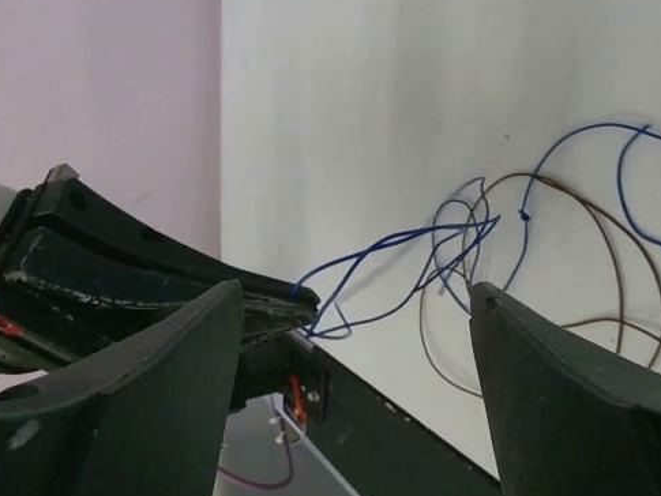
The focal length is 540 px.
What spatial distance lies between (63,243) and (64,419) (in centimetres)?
17.0

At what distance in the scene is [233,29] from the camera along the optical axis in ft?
2.512

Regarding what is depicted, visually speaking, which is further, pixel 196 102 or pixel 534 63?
pixel 196 102

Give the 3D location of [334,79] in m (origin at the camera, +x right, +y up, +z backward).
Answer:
(0.004, 0.172, -0.539)

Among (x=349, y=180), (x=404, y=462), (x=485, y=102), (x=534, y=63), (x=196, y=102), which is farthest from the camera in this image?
(x=196, y=102)

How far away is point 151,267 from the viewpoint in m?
0.233

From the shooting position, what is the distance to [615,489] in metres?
0.063

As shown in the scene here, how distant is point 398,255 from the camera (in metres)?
0.470

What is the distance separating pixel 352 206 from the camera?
0.529m

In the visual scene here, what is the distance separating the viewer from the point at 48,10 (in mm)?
726

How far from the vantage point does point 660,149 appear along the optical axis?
0.265m

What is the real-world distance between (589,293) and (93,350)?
26.5 cm

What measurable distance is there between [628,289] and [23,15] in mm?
789

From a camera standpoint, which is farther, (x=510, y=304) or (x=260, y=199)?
(x=260, y=199)

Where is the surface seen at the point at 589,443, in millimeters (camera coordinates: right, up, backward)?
(34, -26, -69)

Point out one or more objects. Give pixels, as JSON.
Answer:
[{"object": "brown cable", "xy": [577, 195]}, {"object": "blue cable", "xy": [395, 243]}]

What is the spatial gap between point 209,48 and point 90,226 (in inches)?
27.59

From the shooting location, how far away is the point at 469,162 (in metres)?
0.385
